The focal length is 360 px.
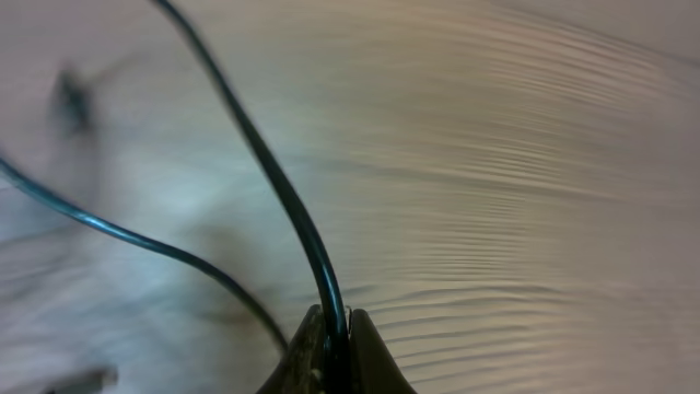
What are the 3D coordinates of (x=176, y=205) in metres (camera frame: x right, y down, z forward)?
(-0.104, 0.006, 0.217)

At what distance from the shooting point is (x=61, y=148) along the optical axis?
20.2 cm

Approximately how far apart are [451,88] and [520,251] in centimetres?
14.6

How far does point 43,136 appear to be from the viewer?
0.20 meters

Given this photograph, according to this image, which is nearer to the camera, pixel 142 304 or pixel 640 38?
pixel 142 304

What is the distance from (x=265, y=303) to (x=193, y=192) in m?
0.08

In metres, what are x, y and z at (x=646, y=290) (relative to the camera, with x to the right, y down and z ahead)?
(0.284, 0.090, 0.332)

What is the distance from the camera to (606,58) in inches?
13.97

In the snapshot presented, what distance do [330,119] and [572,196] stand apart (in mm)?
231

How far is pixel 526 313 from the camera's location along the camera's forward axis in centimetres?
28.7

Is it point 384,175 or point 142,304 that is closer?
point 142,304

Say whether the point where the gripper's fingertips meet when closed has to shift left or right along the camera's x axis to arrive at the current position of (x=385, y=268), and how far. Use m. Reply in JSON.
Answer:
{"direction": "right", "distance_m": 0.028}

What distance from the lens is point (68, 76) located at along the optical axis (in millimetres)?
207

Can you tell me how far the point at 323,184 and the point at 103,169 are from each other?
0.437ft

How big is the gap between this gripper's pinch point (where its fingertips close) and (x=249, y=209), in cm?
15.1

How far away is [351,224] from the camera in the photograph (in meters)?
0.25

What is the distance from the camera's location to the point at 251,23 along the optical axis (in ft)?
0.81

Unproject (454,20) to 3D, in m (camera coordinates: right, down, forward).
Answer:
(0.092, -0.149, 0.301)

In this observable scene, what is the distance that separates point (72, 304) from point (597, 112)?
0.45 m

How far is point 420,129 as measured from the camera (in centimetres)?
27.7

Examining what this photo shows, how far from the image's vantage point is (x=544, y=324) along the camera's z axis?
29.1 cm

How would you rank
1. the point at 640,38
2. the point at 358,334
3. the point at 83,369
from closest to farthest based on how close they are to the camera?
the point at 358,334
the point at 83,369
the point at 640,38

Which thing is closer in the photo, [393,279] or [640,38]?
[393,279]

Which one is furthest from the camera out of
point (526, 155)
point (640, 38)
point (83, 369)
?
point (640, 38)

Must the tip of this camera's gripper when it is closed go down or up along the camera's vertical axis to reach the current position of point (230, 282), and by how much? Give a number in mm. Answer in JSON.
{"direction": "down", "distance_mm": 20}

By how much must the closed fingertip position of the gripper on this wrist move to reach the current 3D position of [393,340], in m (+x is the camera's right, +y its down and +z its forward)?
(0.033, 0.068, 0.154)

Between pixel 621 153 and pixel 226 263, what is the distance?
14.77 inches
